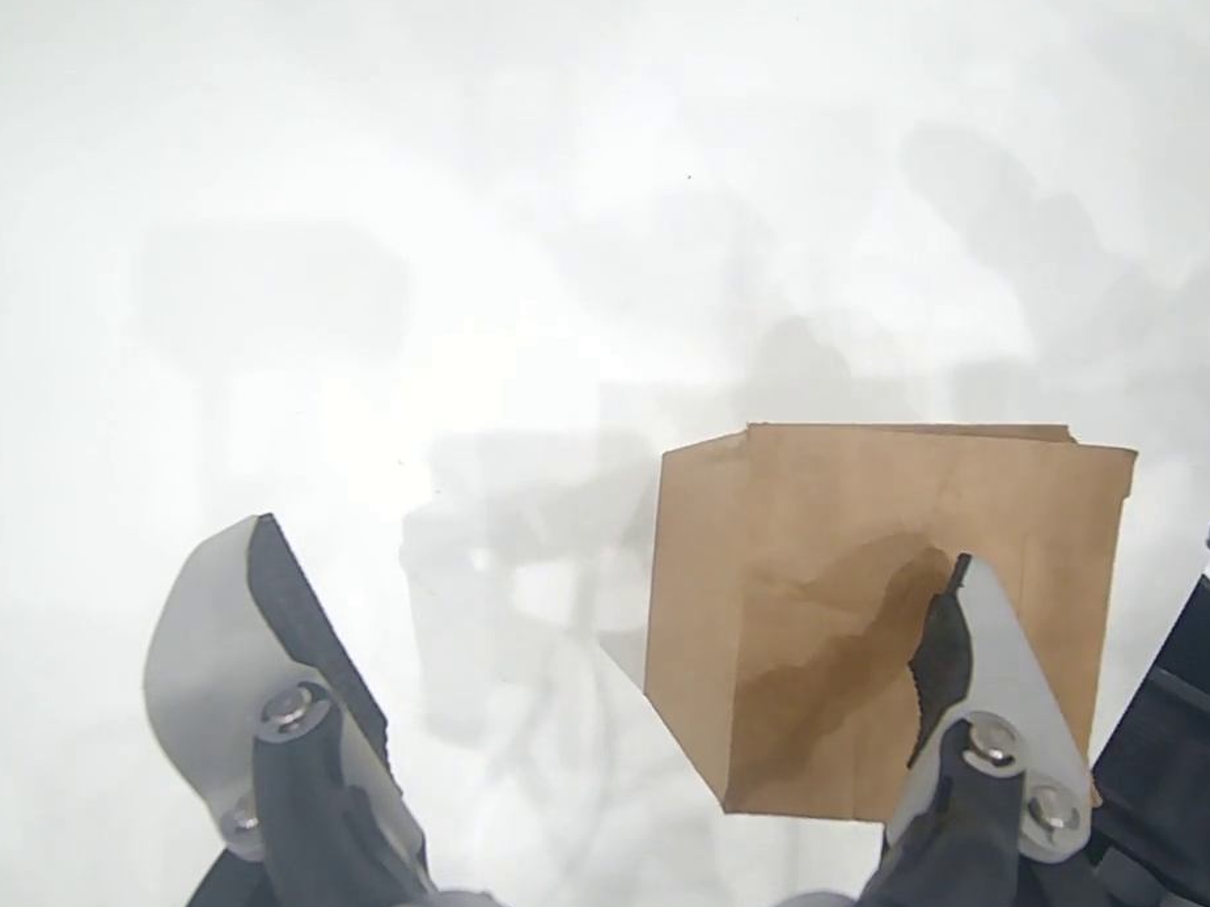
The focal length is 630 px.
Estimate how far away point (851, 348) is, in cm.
21.3
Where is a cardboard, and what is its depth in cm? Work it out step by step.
Location: (803, 546)
Endpoints: (872, 820), (899, 425)
Size in the image = √((899 - 872)² + (820 - 425)²) = 396 px
True size ≈ 8.1 cm
Distance = focal length · true size / size in the image = 630 · 8.1 / 396 = 12.9 cm
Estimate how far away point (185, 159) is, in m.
0.168
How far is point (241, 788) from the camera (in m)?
0.084
